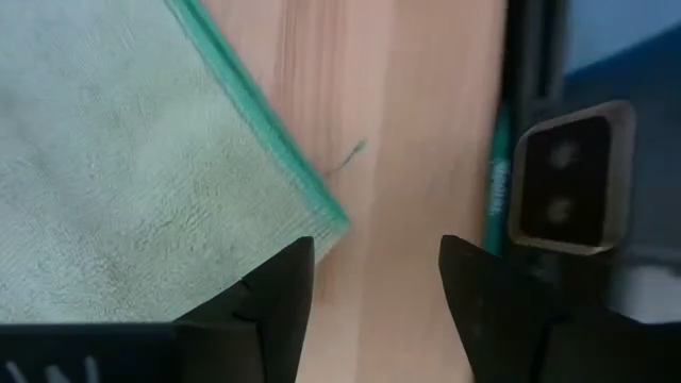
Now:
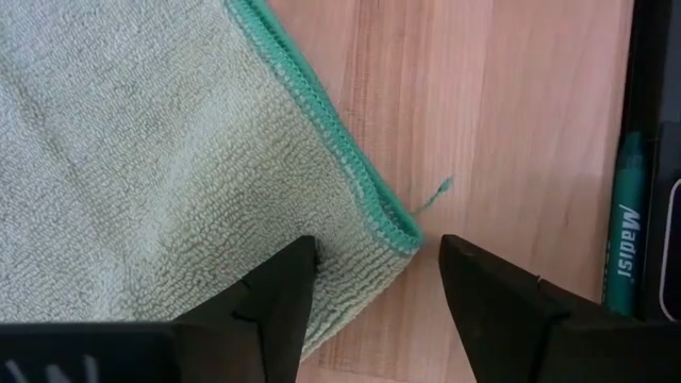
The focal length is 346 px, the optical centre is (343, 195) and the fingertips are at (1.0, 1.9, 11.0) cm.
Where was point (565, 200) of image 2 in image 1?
[452, 153]
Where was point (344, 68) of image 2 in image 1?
[275, 55]
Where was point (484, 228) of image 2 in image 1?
[391, 177]
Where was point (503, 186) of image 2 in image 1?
[405, 144]
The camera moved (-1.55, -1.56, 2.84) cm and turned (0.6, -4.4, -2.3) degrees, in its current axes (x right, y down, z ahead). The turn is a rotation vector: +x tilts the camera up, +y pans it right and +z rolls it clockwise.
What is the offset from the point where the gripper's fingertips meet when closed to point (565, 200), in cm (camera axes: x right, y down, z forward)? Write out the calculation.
Same point in image 1: (452, 153)
Lens distortion: small
Without the rotation = (452, 153) rotated by (-0.6, 4.4, 2.3) degrees = (483, 161)
Shift in x = 483 − 565 = -82 px
Pixels from centre = 483 − 343 = 140 px
Depth = (focal length × move right − pixels from centre × move ahead) / shift = (346 × (-1.55) − 140 × 2.84) / (-82) = (-536.3 − 397.6) / (-82) = -933.9 / (-82) = 11.4 cm
Right of the camera = (x − centre x) × depth / focal length = (565 − 343) × 11.4 / 346 = 7.3 cm
Down from the camera = (y − centre y) × depth / focal length = (200 − 195) × 11.4 / 346 = 0.2 cm
Offset = (right, down, depth) − fingertips = (7.3, 0.2, 11.4) − (1.0, 1.9, 11.0) = (6.3, -1.7, 0.4) cm
Between the fingers? no
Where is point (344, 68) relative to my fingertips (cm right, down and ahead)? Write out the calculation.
Same point in image 1: (275, 55)
Lens distortion: small
Without the rotation = (275, 55) rotated by (-0.6, 4.4, 2.3) degrees = (308, 59)
Shift in x = 308 − 344 = -36 px
Pixels from centre = 308 − 343 = -35 px
Depth = (focal length × move right − pixels from centre × move ahead) / shift = (346 × (-1.55) − (-35) × 2.84) / (-36) = (-536.3 − (-99.4)) / (-36) = -436.9 / (-36) = 12.1 cm
Right of the camera = (x − centre x) × depth / focal length = (344 − 343) × 12.1 / 346 = 0.0 cm
Down from the camera = (y − centre y) × depth / focal length = (68 − 195) × 12.1 / 346 = -4.4 cm
Offset = (right, down, depth) − fingertips = (0.0, -4.4, 12.1) − (1.0, 1.9, 11.0) = (-1.0, -6.3, 1.1) cm
Between the fingers? no
